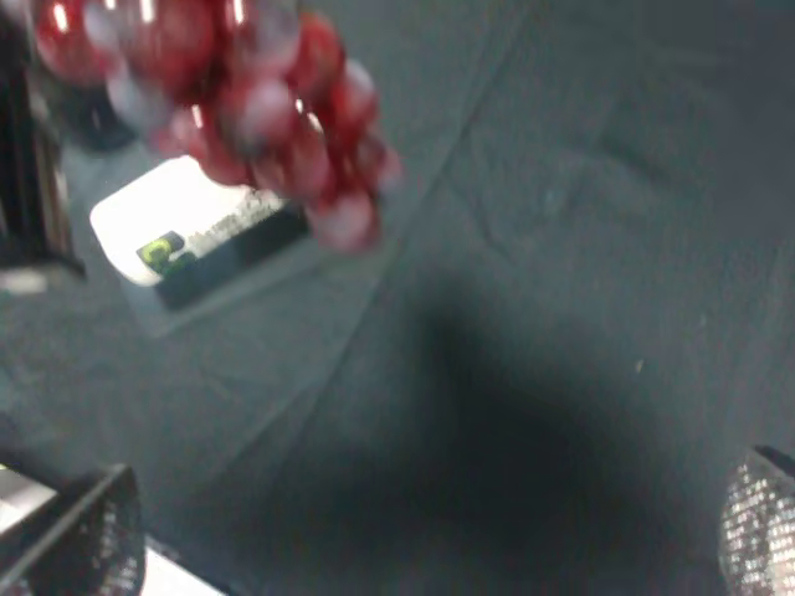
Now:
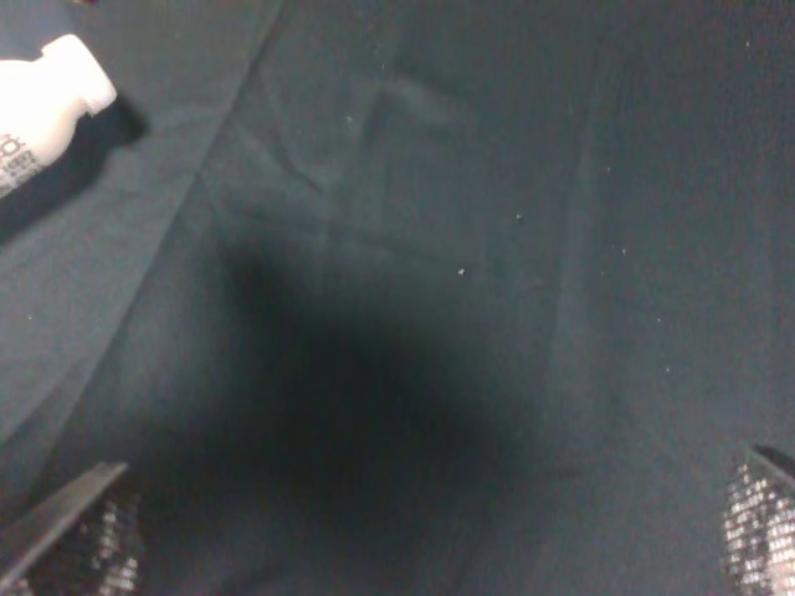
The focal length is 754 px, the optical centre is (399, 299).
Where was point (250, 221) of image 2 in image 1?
[450, 284]
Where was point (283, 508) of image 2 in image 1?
[462, 551]
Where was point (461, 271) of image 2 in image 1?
[640, 363]
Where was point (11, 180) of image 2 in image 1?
[253, 222]
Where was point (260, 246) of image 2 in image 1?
[457, 309]
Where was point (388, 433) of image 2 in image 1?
[555, 503]
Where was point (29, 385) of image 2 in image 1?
[263, 407]
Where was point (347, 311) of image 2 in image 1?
[529, 383]
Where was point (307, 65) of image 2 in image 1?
[515, 129]
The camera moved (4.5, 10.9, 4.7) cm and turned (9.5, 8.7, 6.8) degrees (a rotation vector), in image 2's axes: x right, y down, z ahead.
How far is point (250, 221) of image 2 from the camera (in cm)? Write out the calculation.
Same point in image 1: (450, 284)
Lens distortion: small
Without the rotation = (450, 284) rotated by (-9.5, -8.7, -6.8) degrees = (341, 411)
Parallax in y = 411 - 221 = 190 px
Pixels from centre = 411 - 299 = 112 px
Depth = (focal length * move down - pixels from centre * move ahead) / parallax = (754 * 10.9 - 112 * 4.7) / 190 = (8218.6 - 526.4) / 190 = 7692.2 / 190 = 40.5 cm
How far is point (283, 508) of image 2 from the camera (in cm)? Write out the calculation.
Same point in image 1: (462, 551)
Lens distortion: small
Without the rotation = (462, 551) rotated by (-9.5, -8.7, -6.8) degrees = (387, 695)
Parallax in y = 695 - 508 = 187 px
Pixels from centre = 695 - 299 = 396 px
Depth = (focal length * move down - pixels from centre * move ahead) / parallax = (754 * 10.9 - 396 * 4.7) / 187 = (8218.6 - 1861.2) / 187 = 6357.4 / 187 = 34.0 cm
